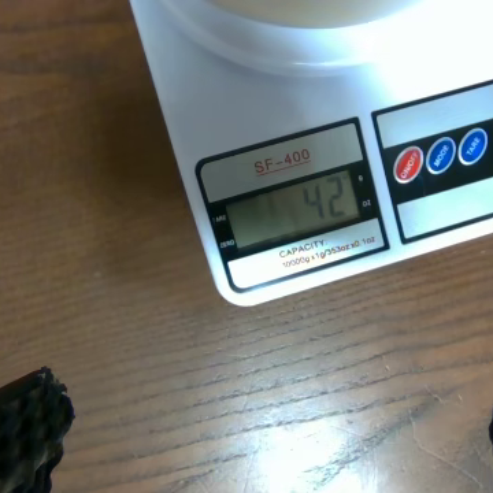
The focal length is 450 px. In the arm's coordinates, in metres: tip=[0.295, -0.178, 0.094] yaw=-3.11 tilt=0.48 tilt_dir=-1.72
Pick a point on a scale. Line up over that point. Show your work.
Scale: at (358, 130)
Spot straight below the gripper: (259, 328)
Gap right in the image ≈ 0.038 m
Gap up in the image ≈ 0.081 m
Image right, in the arm's axes = (cos(yaw), sin(yaw)) = (cos(-3.11), sin(-3.11)) = (-1.000, -0.032)
Image up, in the arm's axes = (-sin(yaw), cos(yaw)) = (0.032, -1.000)
Move = gap right × image right + gap up × image up = 0.038 × (-1.000, -0.032) + 0.081 × (0.032, -1.000) = (-0.035, -0.082) m
Target = tip + move = (0.295, -0.178) + (-0.035, -0.082) = (0.260, -0.260) m
Distance to move = √((-0.035)² + (-0.082)²) = 0.089 m
Lined up before the move (within 0.02 m)? 0.089 ≥ 0.02, so no
